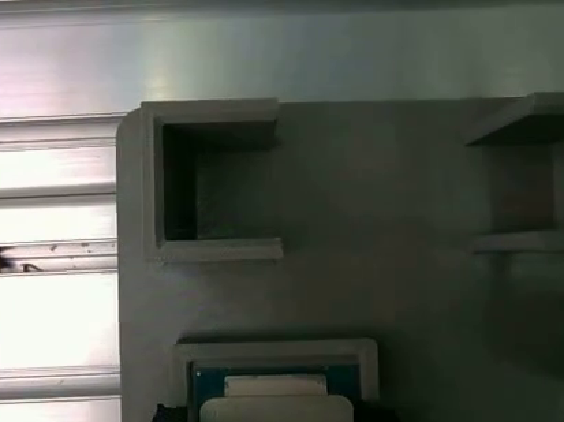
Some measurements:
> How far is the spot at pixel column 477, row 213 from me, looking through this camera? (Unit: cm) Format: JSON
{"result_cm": 17.0}
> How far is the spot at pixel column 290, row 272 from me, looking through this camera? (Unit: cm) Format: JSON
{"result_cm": 16.5}
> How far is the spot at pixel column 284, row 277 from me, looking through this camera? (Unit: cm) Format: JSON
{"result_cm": 16.5}
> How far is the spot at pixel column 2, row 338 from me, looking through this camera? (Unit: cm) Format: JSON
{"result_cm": 16.3}
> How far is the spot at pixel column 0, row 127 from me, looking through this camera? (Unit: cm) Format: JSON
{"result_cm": 16.8}
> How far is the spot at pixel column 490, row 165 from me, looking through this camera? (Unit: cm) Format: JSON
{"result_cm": 17.1}
